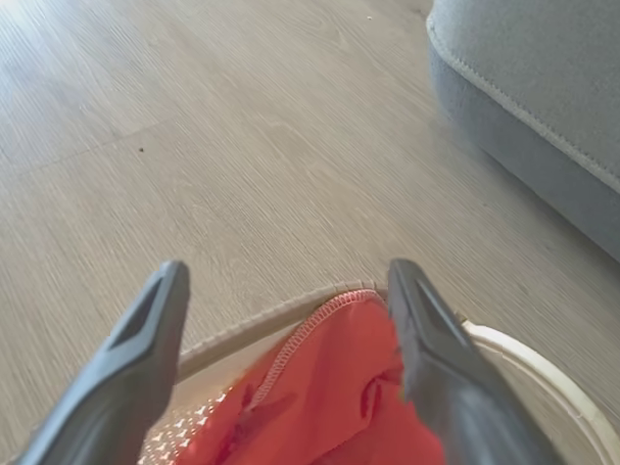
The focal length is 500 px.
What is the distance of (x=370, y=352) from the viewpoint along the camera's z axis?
0.270m

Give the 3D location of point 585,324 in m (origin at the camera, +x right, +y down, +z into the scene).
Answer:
(0.256, 0.086, 0.470)

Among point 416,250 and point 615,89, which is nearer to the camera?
point 615,89

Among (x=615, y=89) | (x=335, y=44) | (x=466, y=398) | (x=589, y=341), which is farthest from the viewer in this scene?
(x=335, y=44)

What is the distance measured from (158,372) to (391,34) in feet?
2.354

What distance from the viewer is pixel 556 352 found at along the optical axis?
0.448 m

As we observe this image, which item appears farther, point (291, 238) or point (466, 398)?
point (291, 238)

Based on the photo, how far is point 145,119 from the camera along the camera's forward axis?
544 millimetres

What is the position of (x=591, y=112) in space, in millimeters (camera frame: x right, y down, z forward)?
(222, -95, 394)

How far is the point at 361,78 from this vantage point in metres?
0.643

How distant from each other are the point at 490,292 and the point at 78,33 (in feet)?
1.873

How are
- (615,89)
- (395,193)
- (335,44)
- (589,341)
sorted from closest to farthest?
(615,89), (589,341), (395,193), (335,44)

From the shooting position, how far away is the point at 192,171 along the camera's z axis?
1.676 feet

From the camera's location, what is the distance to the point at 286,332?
0.867 feet

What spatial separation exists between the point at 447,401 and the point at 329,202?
437mm

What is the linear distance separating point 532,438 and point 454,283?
41.9cm

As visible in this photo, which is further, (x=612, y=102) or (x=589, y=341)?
(x=589, y=341)

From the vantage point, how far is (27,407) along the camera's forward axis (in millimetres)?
359

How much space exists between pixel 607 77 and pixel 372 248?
23.9 cm

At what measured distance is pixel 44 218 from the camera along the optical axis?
1.485ft

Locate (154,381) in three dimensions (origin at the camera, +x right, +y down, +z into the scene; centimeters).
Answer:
(-2.5, 2.4, 8.2)

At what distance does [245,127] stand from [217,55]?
0.135 m

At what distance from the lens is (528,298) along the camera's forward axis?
47.7 cm
